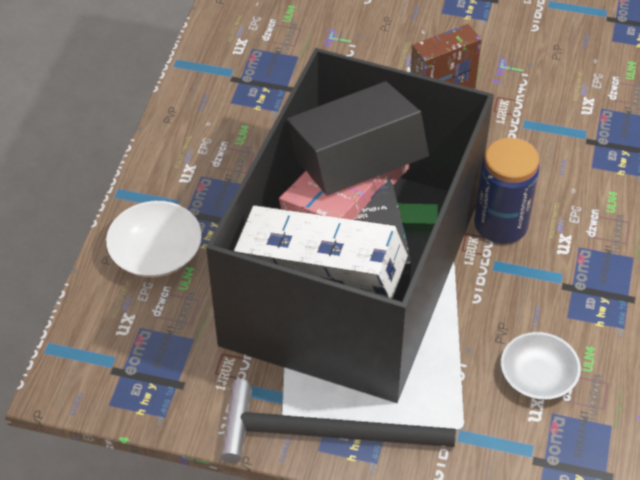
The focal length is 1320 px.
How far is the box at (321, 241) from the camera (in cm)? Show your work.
Actual size ~ 20.8 cm
Edges: (248, 219), (402, 265)
Size in the image = sqrt((402 - 248)**2 + (265 - 219)**2) = 161 px
Depth = focal length * actual size / size in the image = 1320 * 20.8 / 161 = 170.5 cm
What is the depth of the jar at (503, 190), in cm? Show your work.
Actual size ~ 7.8 cm
Edges: (479, 186), (534, 195)
Size in the image = sqrt((534 - 479)**2 + (195 - 186)**2) = 56 px
Depth = focal length * actual size / size in the image = 1320 * 7.8 / 56 = 183.9 cm
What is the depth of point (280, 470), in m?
1.687
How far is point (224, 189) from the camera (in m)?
1.980
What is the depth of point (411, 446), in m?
1.707
